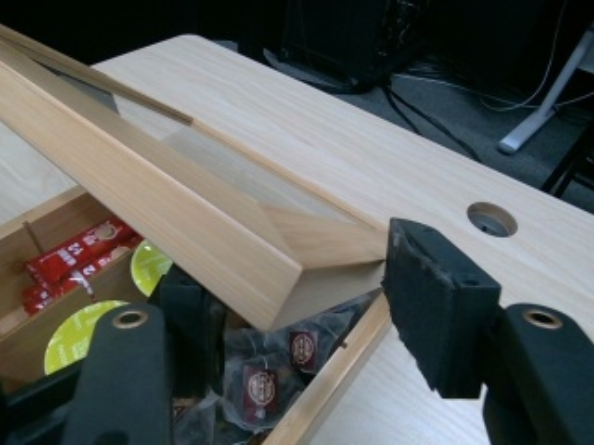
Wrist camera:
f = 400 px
**Point (463, 373) is how far from the camera (metres)? Return JSON.**
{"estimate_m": 0.075}

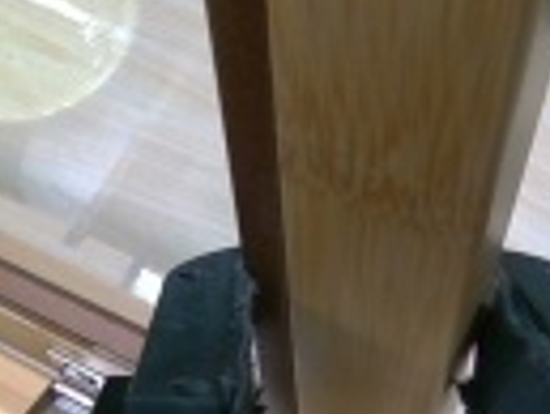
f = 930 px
**Point (44, 185) is how far from the camera (metres)? Return JSON.**
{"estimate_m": 0.163}

